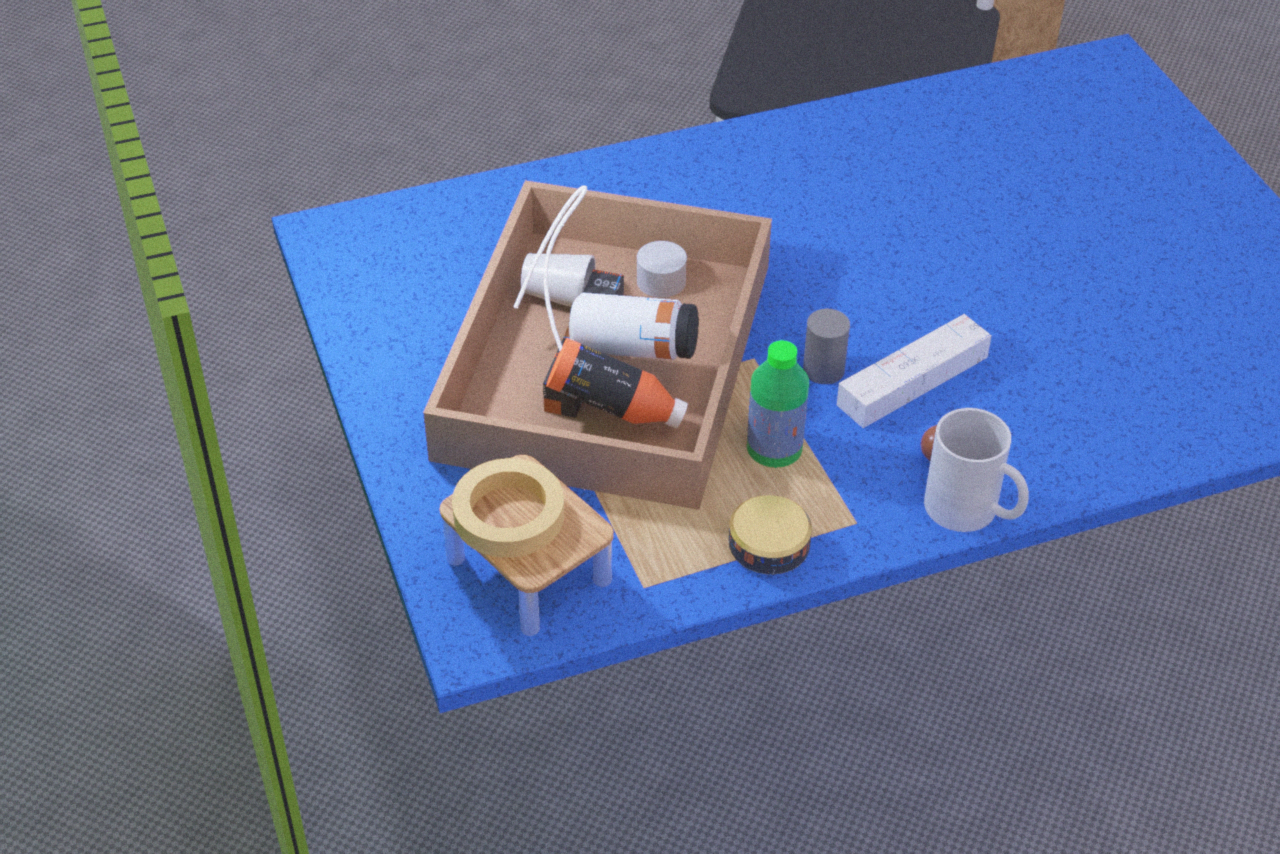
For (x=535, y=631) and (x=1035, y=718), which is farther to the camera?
(x=1035, y=718)

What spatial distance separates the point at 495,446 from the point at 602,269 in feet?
1.144

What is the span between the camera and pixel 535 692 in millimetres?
2869

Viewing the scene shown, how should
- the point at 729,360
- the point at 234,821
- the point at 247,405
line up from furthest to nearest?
the point at 247,405 > the point at 234,821 > the point at 729,360

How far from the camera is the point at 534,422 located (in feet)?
6.930

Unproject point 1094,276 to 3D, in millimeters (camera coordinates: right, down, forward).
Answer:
(544, -180, 2293)

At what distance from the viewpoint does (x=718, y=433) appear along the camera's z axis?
6.833ft

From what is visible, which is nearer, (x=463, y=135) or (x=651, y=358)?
(x=651, y=358)

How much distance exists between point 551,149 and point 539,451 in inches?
72.82

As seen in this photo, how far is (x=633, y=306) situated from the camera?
207.2 centimetres

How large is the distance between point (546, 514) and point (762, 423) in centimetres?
27.8

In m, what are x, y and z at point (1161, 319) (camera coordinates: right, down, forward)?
(0.610, -0.126, 2.241)

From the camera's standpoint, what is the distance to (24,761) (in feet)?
9.113

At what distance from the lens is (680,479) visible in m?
2.002

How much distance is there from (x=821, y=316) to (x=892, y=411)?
0.132 m

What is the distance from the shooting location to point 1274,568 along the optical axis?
3.046 metres

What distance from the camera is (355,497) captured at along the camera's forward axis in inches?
123.53

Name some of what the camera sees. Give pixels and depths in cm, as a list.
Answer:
- jar [635,326]: 206.4 cm
- cylinder [661,269]: 223.3 cm
